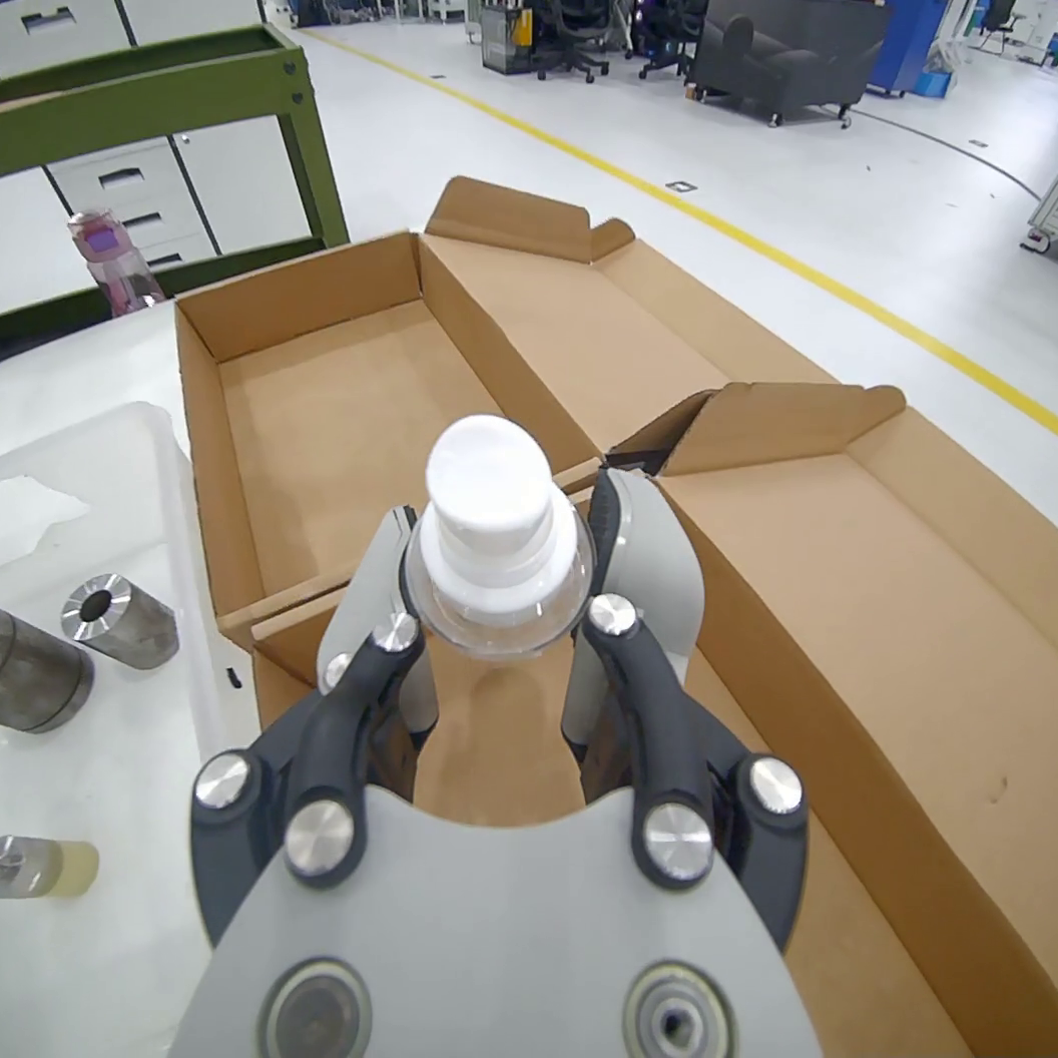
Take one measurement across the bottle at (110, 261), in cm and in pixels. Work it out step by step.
Actual size ≈ 7.3 cm
Edges: (90, 273), (135, 248)
Size in pixels = √((135 - 90)² + (273 - 248)²) = 51 px
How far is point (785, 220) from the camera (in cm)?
190.3
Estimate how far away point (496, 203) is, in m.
0.450
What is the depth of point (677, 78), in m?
3.380
